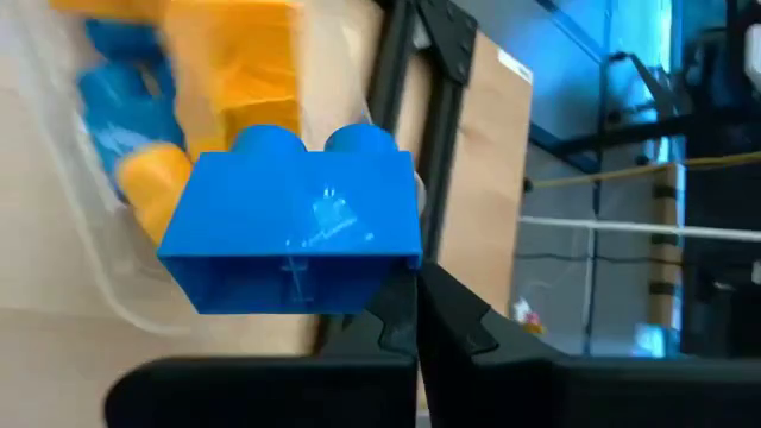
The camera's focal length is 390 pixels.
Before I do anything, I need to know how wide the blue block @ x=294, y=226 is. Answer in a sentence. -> A grasp on the blue block @ x=294, y=226 requires a jaw opening of about 62mm.
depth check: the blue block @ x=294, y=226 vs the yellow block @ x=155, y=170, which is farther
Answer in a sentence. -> Comparing the yellow block @ x=155, y=170 and the blue block @ x=294, y=226, the more distant object is the yellow block.
